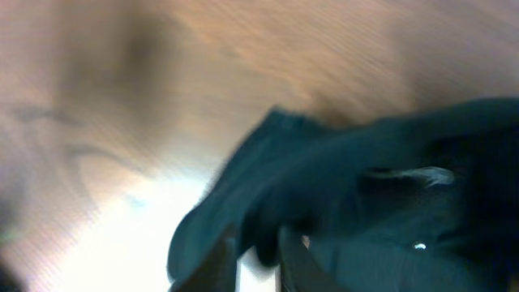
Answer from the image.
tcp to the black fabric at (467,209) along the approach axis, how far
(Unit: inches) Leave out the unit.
5.5

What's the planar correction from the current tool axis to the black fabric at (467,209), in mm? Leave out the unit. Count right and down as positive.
+211, +97

